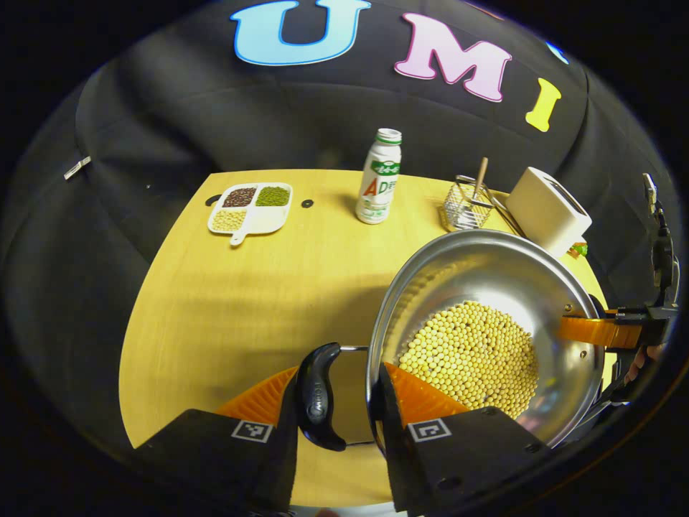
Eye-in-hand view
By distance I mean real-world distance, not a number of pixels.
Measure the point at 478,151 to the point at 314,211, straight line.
approximately 58.5 cm
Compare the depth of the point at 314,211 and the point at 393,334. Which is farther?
the point at 314,211
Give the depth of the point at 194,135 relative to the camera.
approximately 43.2 cm
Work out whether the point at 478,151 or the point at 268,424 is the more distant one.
the point at 478,151
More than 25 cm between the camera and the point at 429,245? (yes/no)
no
